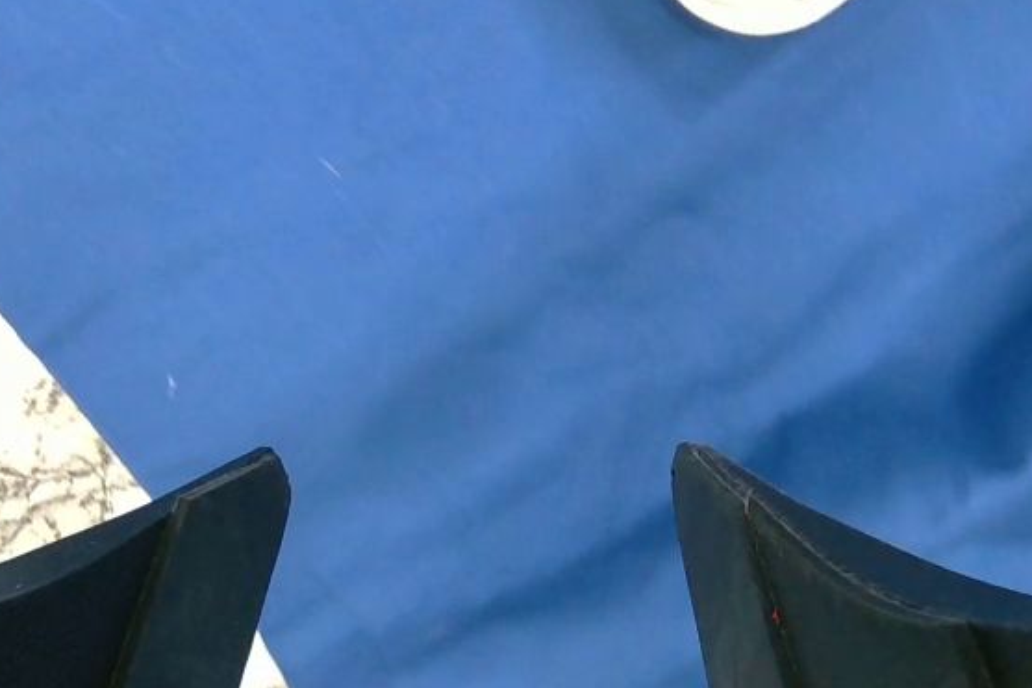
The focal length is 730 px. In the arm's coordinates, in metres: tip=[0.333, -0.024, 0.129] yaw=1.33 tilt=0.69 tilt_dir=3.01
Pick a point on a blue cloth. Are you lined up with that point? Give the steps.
Blue cloth: at (404, 204)
Going straight down, the gripper lands at: (517, 368)
Gap right in the picture ≈ -0.039 m
Gap up in the picture ≈ 0.056 m
Picture right, in the arm's axes = (cos(yaw), sin(yaw)) = (cos(1.33), sin(1.33)) = (0.238, 0.971)
Picture up, in the arm's axes = (-sin(yaw), cos(yaw)) = (-0.971, 0.238)
Move = gap right × picture right + gap up × picture up = -0.039 × (0.238, 0.971) + 0.056 × (-0.971, 0.238) = (-0.064, -0.025) m
New position = tip + move = (0.333, -0.024) + (-0.064, -0.025) = (0.269, -0.049) m
Length of the move = √((-0.064)² + (-0.025)²) = 0.069 m
Lined up (within 0.02 m)? 0.069 ≥ 0.02, so no
